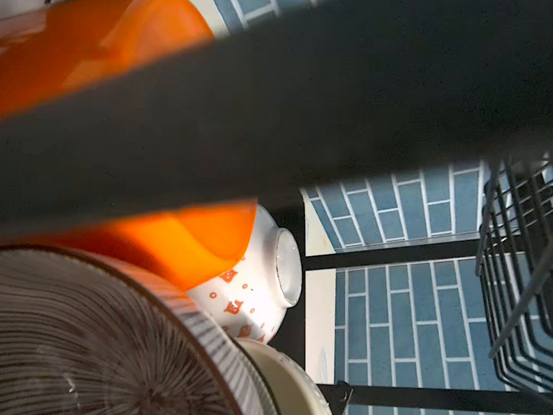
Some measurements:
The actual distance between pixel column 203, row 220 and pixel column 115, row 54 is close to 5.2 cm.
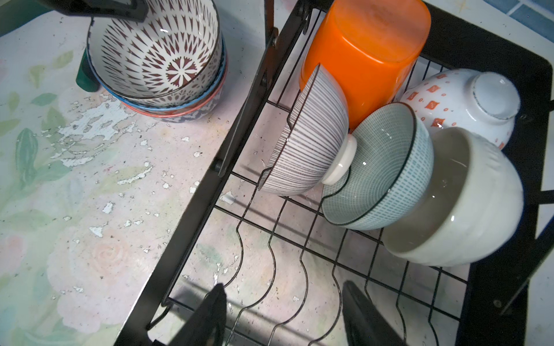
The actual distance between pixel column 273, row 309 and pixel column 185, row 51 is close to 28.0 cm.
